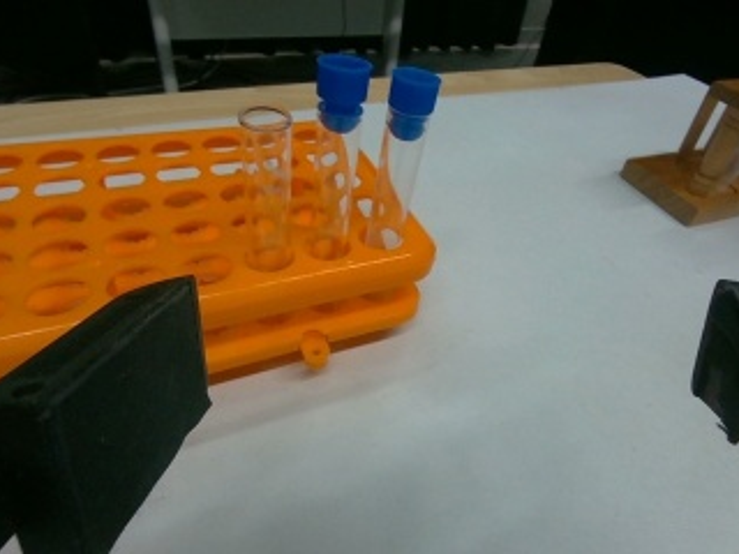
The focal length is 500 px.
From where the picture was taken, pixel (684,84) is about 54.5 cm away.
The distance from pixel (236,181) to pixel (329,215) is 6.6 cm.
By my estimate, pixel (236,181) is 22.7 cm from the camera.
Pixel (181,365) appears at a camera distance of 8.0 cm.
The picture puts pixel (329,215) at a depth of 18.3 cm.
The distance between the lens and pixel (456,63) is 232.2 cm.
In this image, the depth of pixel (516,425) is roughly 19.8 cm.
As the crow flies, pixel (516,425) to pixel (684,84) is 53.7 cm.
